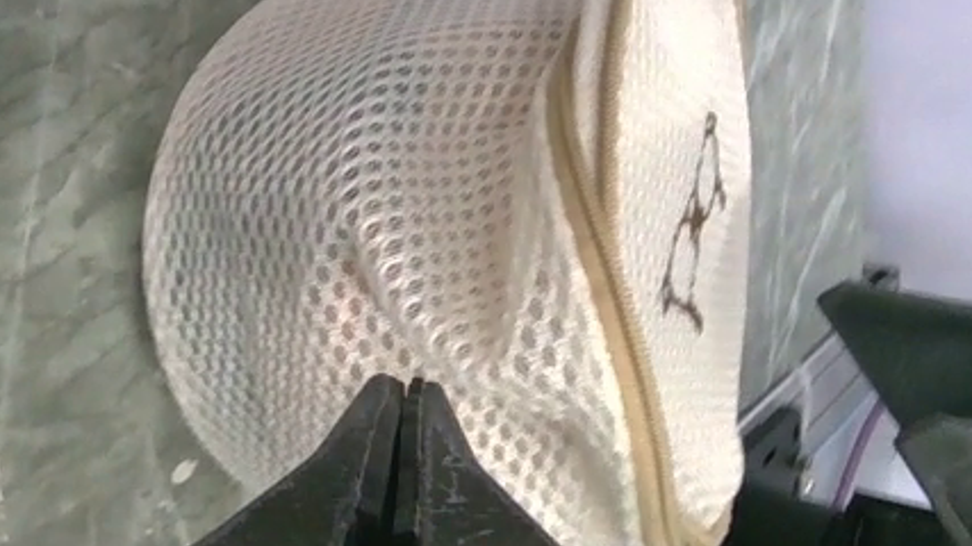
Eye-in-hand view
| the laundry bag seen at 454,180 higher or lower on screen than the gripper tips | Higher. |
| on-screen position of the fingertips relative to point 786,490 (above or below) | Above. |
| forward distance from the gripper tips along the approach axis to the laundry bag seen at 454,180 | 5.4 centimetres. |
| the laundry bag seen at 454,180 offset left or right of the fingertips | Right 0.7 centimetres. |
